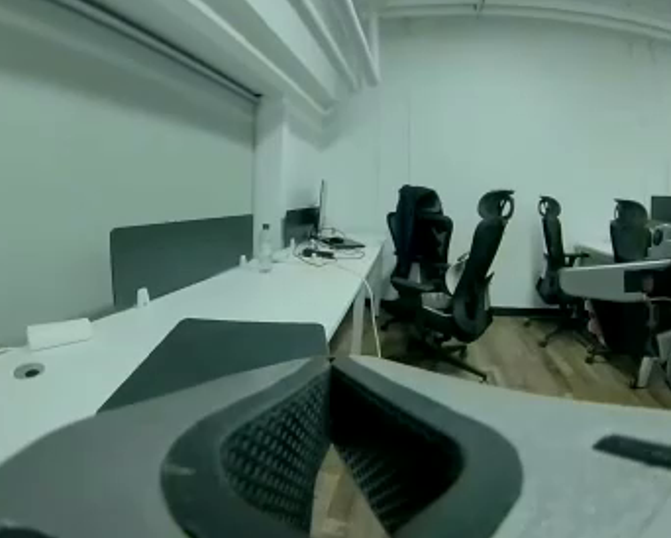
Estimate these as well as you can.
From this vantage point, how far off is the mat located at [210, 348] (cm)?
66.9 centimeters.
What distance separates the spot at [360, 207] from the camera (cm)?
279.9 centimeters.
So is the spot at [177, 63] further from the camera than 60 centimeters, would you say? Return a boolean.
True
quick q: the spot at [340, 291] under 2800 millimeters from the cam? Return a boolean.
True
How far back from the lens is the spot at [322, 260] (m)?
1.640 meters.
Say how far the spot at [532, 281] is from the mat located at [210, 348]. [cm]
279.9 centimeters.
